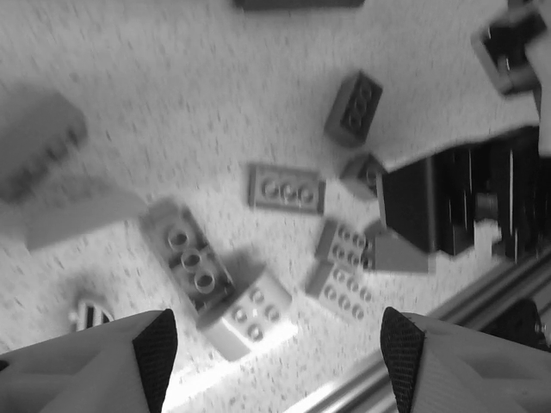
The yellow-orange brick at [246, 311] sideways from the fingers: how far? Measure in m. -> 0.022 left
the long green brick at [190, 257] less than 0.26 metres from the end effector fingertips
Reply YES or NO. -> YES
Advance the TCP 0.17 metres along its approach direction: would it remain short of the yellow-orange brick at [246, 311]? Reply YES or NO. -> NO
